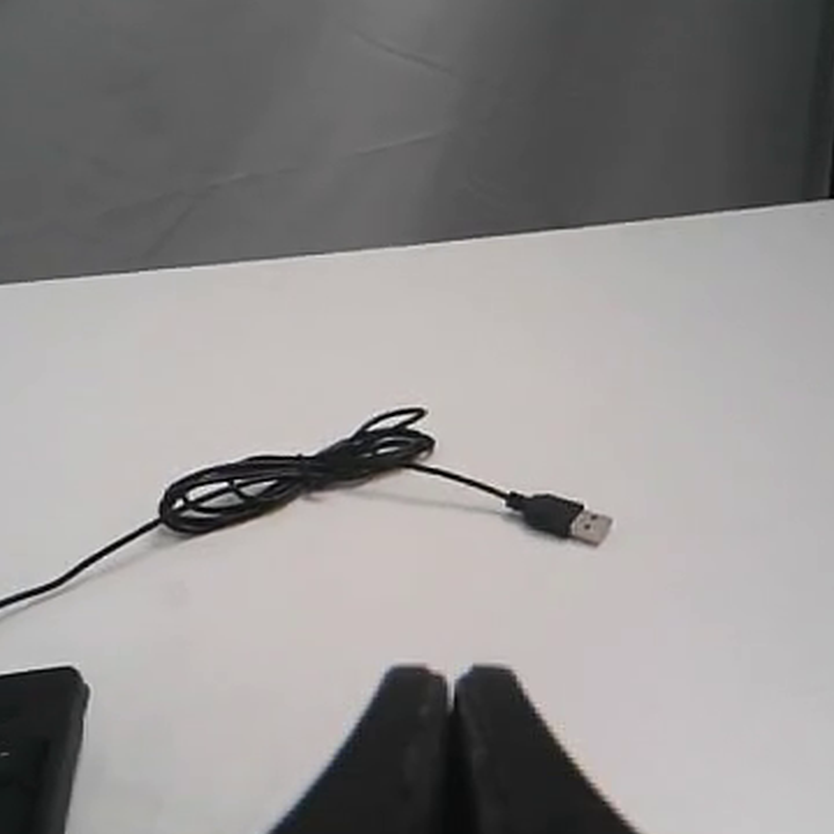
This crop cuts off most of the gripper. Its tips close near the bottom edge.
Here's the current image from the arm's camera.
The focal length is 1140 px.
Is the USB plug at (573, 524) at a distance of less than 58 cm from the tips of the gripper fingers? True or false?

true

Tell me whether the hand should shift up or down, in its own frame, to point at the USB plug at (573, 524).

down

